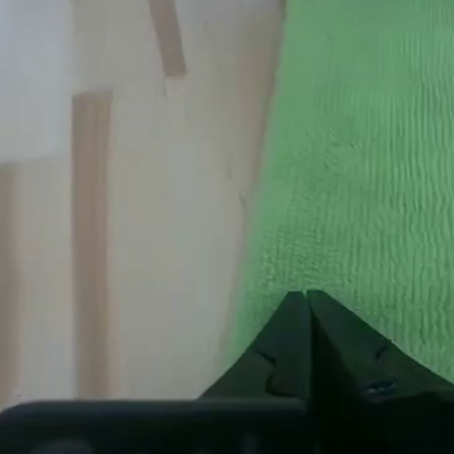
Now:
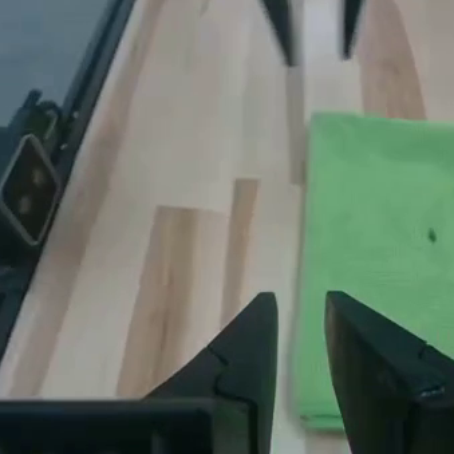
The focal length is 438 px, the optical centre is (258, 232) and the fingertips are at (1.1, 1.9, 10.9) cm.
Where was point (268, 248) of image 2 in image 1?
[137, 188]
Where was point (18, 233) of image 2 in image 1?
out of view
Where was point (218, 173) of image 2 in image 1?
[44, 97]
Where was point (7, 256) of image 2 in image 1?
out of view
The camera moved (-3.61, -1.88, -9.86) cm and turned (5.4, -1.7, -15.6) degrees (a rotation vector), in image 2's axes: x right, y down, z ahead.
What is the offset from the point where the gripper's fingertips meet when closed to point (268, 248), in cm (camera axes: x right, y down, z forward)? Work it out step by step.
Match in image 1: (137, 188)
Lens distortion: small
Corrected for the turn = (137, 188) rotated by (-5.4, 1.7, 15.6) degrees = (162, 200)
Parallax in x = 162 − 268 = -106 px
Pixels from centre = 162 − 258 = -96 px
Depth = (focal length × move right − pixels from centre × move ahead) ÷ parallax = (438 × (-3.61) − (-96) × (-9.86)) ÷ (-106) = (-1581.18 − 946.56) ÷ (-106) = -2527.74 ÷ (-106) = 23.8 cm
Right of the camera = (x − centre x) × depth ÷ focal length = (268 − 258) × 23.8 ÷ 438 = 0.5 cm
Down from the camera = (y − centre y) × depth ÷ focal length = (248 − 232) × 23.8 ÷ 438 = 0.9 cm
Offset = (right, down, depth) − fingertips = (0.5, 0.9, 23.8) − (1.1, 1.9, 10.9) = (-0.6, -1.0, 12.9) cm
Between the fingers? no
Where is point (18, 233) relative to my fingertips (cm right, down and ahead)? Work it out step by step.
Match in image 1: out of view, so can't triangulate
Depth ≈ 20.0 cm
Right of the camera ≈ -11.1 cm
Down from the camera ≈ 0.1 cm
Offset = (right, down, depth) − fingertips = (-11.1, 0.1, 20.0) − (1.1, 1.9, 10.9) = (-12.2, -1.8, 9.1) cm
Between the fingers? no
